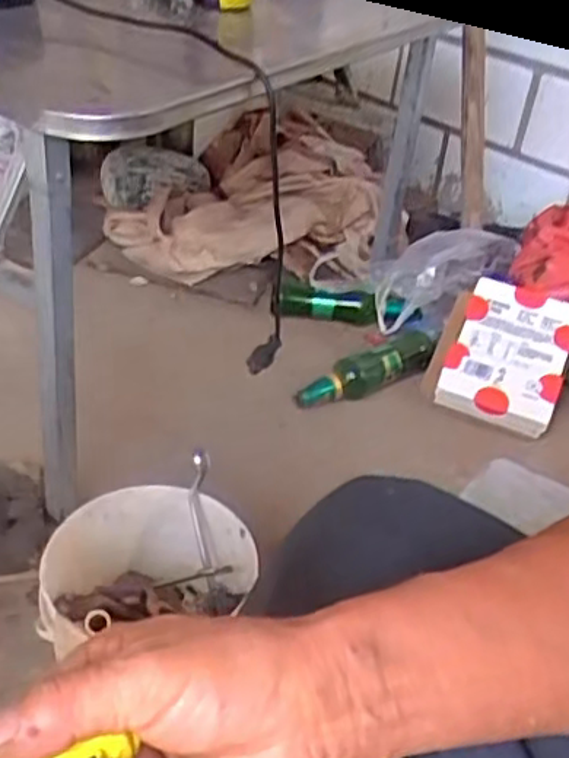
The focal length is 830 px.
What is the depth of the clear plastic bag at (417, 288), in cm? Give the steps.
Endpoints: (311, 282), (518, 243)
True size: about 34.8 cm
Size in pixels = sqrt((518 - 311)^2 + (282 - 243)^2) = 211 px
Distance = focal length * true size / size in pixels = 830 * 34.8 / 211 = 136.9 cm
